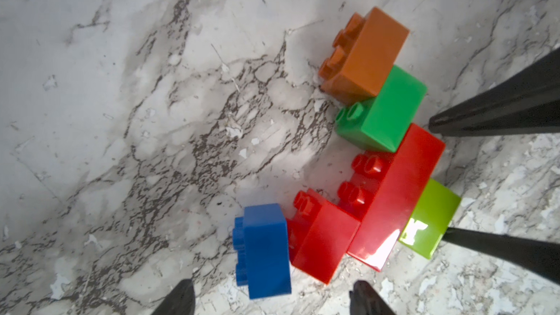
The blue brick at column 259, row 233 is at a depth of 10.3 cm.
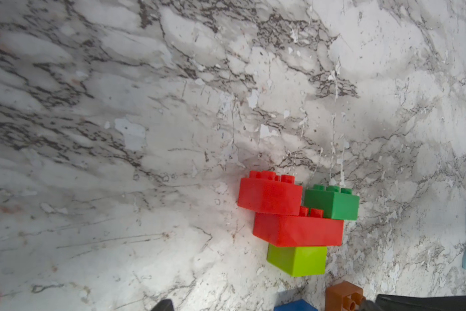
The lime green brick at column 300, row 262 is at a depth of 15.1 cm.
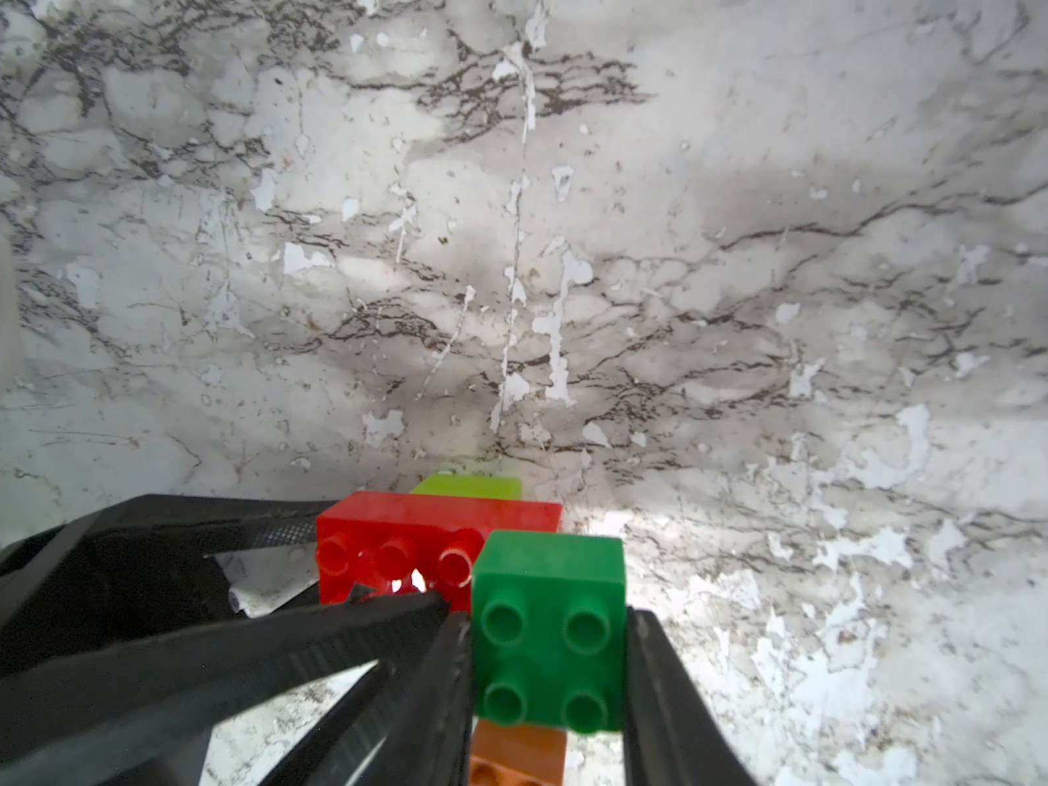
The green brick at column 547, row 591 is at a depth of 8.5 cm.
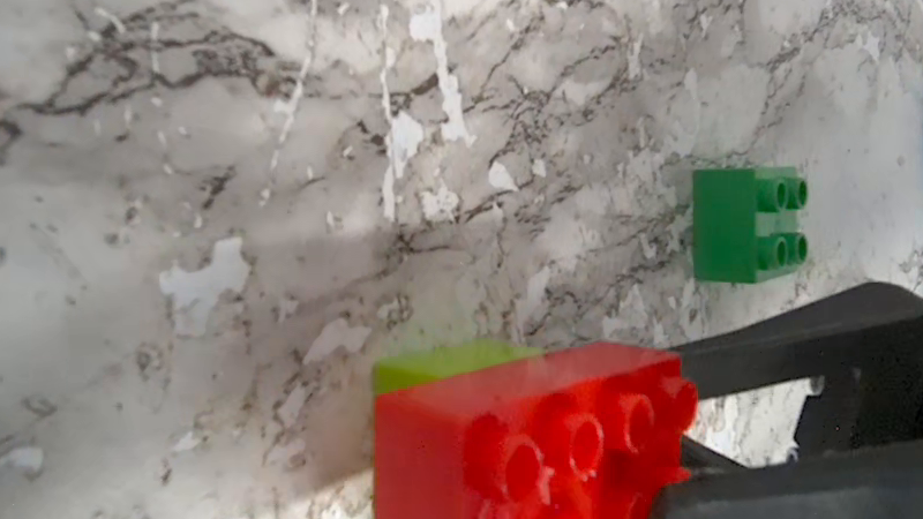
The green brick at column 747, row 207 is at a depth of 22.4 cm.
